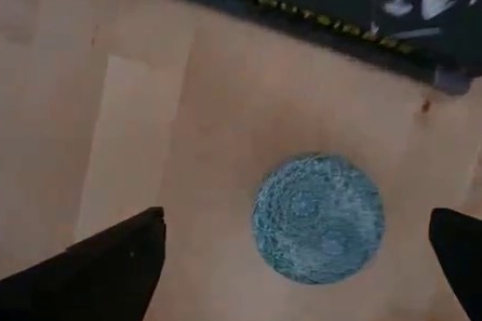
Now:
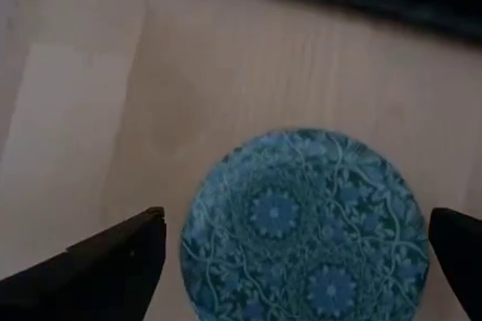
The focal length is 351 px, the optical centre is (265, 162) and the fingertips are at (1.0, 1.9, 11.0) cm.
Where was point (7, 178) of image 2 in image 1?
[97, 155]
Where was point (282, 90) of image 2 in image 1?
[287, 98]
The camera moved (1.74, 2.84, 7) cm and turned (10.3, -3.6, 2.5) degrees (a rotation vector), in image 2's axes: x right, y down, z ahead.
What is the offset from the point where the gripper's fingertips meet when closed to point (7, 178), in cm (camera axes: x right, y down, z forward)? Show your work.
Same point in image 1: (97, 155)
Lens distortion: small
Without the rotation = (97, 155) rotated by (-10.3, 3.6, -2.5) degrees = (122, 225)
Disparity in x = 122 - 7 = 115 px
Pixels from centre = 122 - 265 = -143 px
Depth = (focal length * move right - pixels from centre * move ahead) / disparity = (351 * 1.74 - (-143) * 7) / 115 = (610.74 - (-1001)) / 115 = 1611.74 / 115 = 14.0 cm
Right of the camera ~ -10.5 cm
Down from the camera ~ 0.7 cm
From the fingertips = (right, down, depth) - fingertips = (-10.5, 0.7, 14.0) - (1.0, 1.9, 11.0) = (-11.5, -1.2, 3.0) cm
Between the fingers? no
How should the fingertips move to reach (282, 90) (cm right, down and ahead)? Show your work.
Same point in image 1: (287, 98)
Lens distortion: small
Without the rotation = (287, 98) rotated by (-10.3, 3.6, -2.5) degrees = (307, 160)
Disparity in y = 160 - 90 = 70 px
Pixels from centre = 160 - 162 = -2 px
Depth = (focal length * move down - pixels from centre * move ahead) / disparity = (351 * 2.84 - (-2) * 7) / 70 = (996.84 - (-14)) / 70 = 1010.84 / 70 = 14.4 cm
Right of the camera = (x - centre x) * depth / focal length = (282 - 265) * 14.4 / 351 = 0.7 cm
Down from the camera = (y - centre y) * depth / focal length = (90 - 162) * 14.4 / 351 = -3.0 cm
From the fingertips = (right, down, depth) - fingertips = (0.7, -3.0, 14.4) - (1.0, 1.9, 11.0) = (-0.3, -4.9, 3.4) cm
Between the fingers? no
